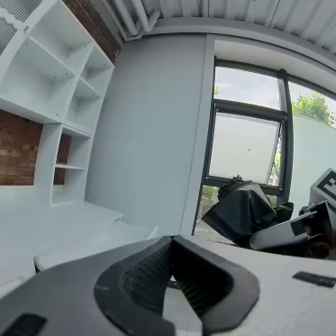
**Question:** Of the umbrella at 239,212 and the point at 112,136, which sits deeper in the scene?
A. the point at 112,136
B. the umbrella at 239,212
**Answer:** A

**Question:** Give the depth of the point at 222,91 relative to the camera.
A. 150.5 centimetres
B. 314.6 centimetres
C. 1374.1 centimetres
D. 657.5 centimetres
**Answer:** A

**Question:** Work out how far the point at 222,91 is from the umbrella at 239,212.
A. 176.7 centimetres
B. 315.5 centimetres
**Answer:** A

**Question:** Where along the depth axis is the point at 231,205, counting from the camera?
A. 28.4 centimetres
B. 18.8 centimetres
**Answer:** B

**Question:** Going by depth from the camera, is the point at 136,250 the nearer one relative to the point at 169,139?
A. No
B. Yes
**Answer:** B

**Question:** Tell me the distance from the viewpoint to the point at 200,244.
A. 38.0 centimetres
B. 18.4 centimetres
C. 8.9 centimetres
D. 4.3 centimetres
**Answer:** C

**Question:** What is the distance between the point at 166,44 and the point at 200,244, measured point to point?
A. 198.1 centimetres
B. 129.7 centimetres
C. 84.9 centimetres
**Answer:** A

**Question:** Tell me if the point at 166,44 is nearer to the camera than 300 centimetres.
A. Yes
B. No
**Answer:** A

